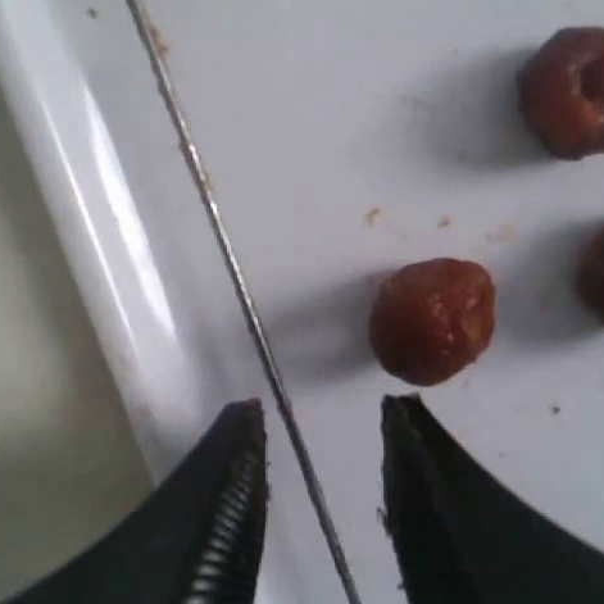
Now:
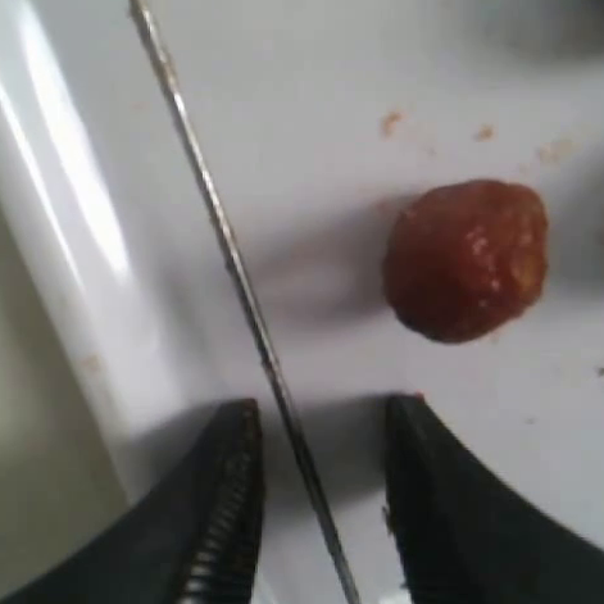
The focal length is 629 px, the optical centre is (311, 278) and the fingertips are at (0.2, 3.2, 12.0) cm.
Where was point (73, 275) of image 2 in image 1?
[131, 338]
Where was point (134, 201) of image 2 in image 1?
[178, 281]
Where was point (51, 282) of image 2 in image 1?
[114, 344]
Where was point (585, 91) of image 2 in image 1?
[517, 190]
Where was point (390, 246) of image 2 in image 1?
[374, 311]
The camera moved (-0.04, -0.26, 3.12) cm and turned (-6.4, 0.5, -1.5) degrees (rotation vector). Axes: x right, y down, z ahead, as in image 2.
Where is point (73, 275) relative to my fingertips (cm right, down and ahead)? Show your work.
In image 1: (131, 338)
Lens distortion: small
Corrected for the turn = (131, 338) rotated by (6.4, -0.5, 1.5) degrees = (125, 263)
Shift in x = 125 - 73 = 52 px
Pixels from centre = 125 - 311 = -186 px
Depth = (focal length · move right - pixels from centre · move ahead) / shift = (629 · (-0.04) - (-186) · 3.12) / 52 = (-25.16 - (-580.32)) / 52 = 555.16 / 52 = 10.7 cm
Right of the camera = (x - centre x) · depth / focal length = (73 - 311) · 10.7 / 629 = -4.0 cm
Down from the camera = (y - centre y) · depth / focal length = (275 - 278) · 10.7 / 629 = -0.1 cm
Offset = (right, down, depth) - fingertips = (-4.0, -0.1, 10.7) - (0.2, 3.2, 12.0) = (-4.2, -3.3, -1.3) cm
Would the fingertips close on that exact spot? no
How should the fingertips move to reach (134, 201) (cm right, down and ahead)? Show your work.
In image 1: (178, 281)
Lens distortion: small
Corrected for the turn = (178, 281) rotated by (6.4, -0.5, 1.5) degrees = (172, 207)
Shift in x = 172 - 134 = 38 px
Pixels from centre = 172 - 311 = -139 px
Depth = (focal length · move right - pixels from centre · move ahead) / shift = (629 · (-0.04) - (-139) · 3.12) / 38 = (-25.16 - (-433.68)) / 38 = 408.52 / 38 = 10.8 cm
Right of the camera = (x - centre x) · depth / focal length = (134 - 311) · 10.8 / 629 = -3.0 cm
Down from the camera = (y - centre y) · depth / focal length = (201 - 278) · 10.8 / 629 = -1.3 cm
Offset = (right, down, depth) - fingertips = (-3.0, -1.3, 10.8) - (0.2, 3.2, 12.0) = (-3.2, -4.5, -1.2) cm
Would the fingertips close on that exact spot? no
